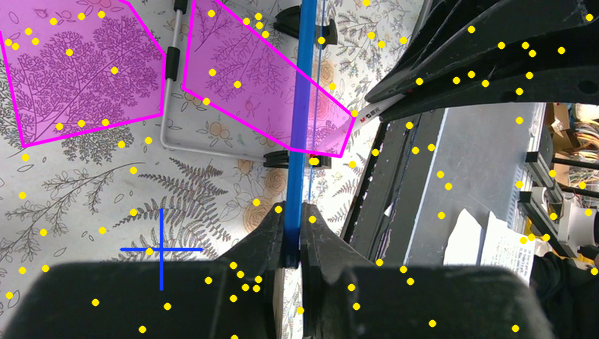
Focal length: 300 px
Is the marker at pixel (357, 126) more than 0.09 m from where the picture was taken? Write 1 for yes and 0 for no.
1
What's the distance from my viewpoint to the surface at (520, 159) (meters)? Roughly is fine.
Approx. 0.74 m.
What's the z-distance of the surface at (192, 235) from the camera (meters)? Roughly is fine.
Approx. 0.27 m.
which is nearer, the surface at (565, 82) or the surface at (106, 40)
The surface at (565, 82).
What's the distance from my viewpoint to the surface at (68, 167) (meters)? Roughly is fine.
Approx. 0.22 m.
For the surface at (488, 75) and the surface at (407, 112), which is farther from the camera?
The surface at (407, 112).
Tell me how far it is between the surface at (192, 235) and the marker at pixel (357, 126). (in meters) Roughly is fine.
Approx. 0.17 m.
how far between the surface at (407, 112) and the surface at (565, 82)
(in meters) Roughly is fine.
Approx. 0.08 m.
